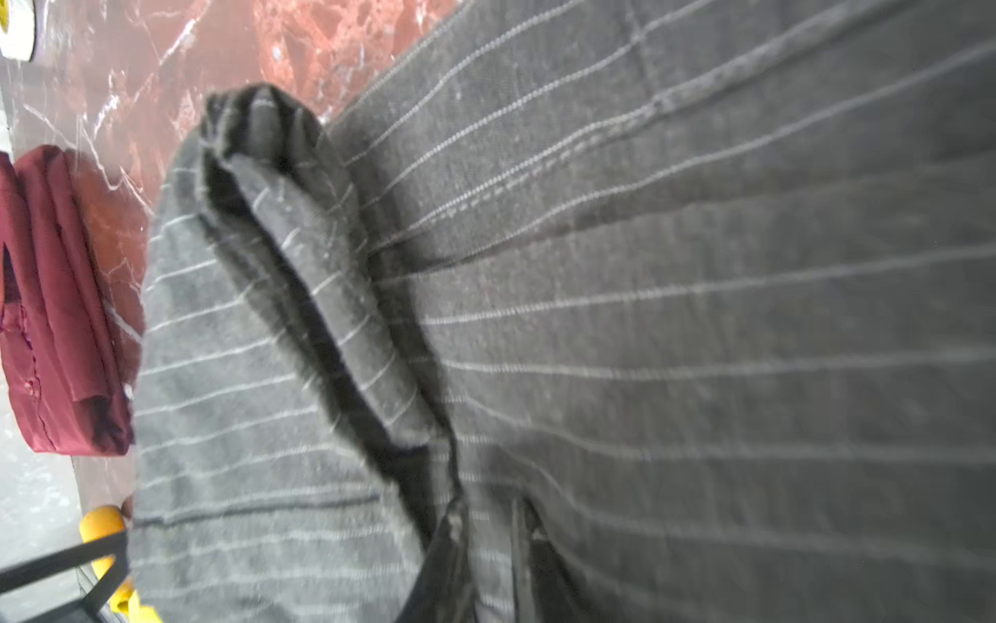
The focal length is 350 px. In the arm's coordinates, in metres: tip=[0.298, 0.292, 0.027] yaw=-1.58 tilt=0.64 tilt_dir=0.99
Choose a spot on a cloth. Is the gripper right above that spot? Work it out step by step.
Cloth: at (603, 295)
Where the gripper would land: (491, 502)
Error right in the picture ≈ 0.027 m
Error up in the picture ≈ 0.056 m
Picture right, in the arm's axes = (cos(yaw), sin(yaw)) = (cos(-1.58), sin(-1.58)) = (-0.009, -1.000)
Picture up, in the arm's axes = (-sin(yaw), cos(yaw)) = (1.000, -0.009)
Move = error right × picture right + error up × picture up = 0.027 × (-0.009, -1.000) + 0.056 × (1.000, -0.009) = (0.056, -0.028) m
New position = tip + move = (0.298, 0.292) + (0.056, -0.028) = (0.354, 0.264) m
Length of the move = √(0.056² + (-0.028)²) = 0.063 m
Lined up (within 0.02 m)? 0.063 ≥ 0.02, so no
